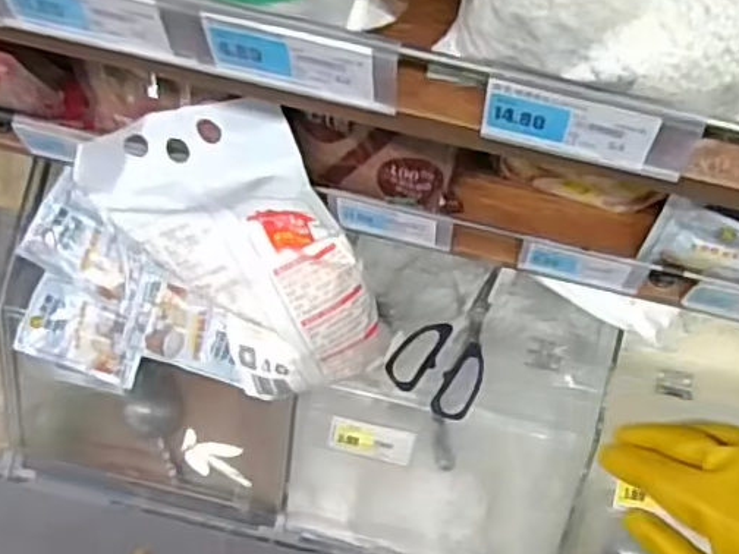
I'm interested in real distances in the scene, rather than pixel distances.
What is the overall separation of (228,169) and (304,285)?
116 millimetres

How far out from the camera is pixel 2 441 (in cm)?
95.5

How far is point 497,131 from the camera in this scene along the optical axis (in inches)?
16.45

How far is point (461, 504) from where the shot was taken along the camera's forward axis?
2.934ft

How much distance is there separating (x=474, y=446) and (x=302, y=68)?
0.572 metres

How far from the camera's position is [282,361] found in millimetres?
753

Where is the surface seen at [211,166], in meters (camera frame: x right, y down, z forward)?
(-0.115, -0.078, 0.667)

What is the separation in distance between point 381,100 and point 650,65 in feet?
0.417

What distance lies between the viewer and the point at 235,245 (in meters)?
0.708

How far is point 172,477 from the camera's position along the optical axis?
3.350ft

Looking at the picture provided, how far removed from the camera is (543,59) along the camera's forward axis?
365 millimetres

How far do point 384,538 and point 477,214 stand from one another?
0.402 meters

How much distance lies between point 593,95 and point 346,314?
390 millimetres

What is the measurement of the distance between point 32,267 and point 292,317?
0.288m

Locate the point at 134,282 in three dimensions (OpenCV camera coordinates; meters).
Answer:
(-0.218, 0.011, 0.828)

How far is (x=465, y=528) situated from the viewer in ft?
2.922

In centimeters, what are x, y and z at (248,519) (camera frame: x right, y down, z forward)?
(-12.6, 26.1, 88.0)

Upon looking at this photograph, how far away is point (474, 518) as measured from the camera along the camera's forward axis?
0.891 metres
